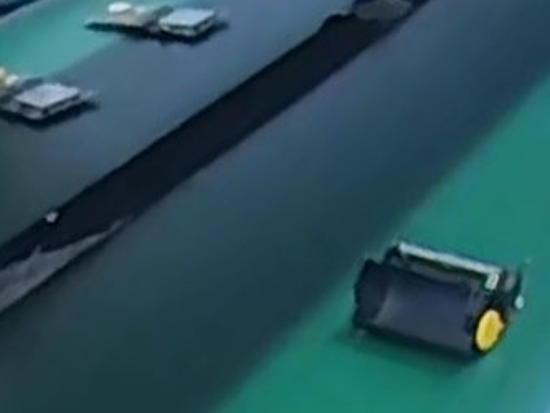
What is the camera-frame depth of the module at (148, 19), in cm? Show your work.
Edges: (93, 18), (222, 27)
Physical size across the line of sight ≈ 11.9 cm
Size in the image = √((222 - 93)² + (27 - 18)²) = 129 px
Focal length ≈ 1280 px
Distance from the camera = focal length · physical size / size in the image = 1280 · 11.9 / 129 = 118.1 cm
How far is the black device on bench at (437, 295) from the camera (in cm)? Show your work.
Edges: (356, 277), (513, 319)
Physical size across the line of sight ≈ 8.2 cm
Size in the image = √((513 - 356)² + (319 - 277)²) = 163 px
Distance from the camera = focal length · physical size / size in the image = 1280 · 8.2 / 163 = 64.4 cm
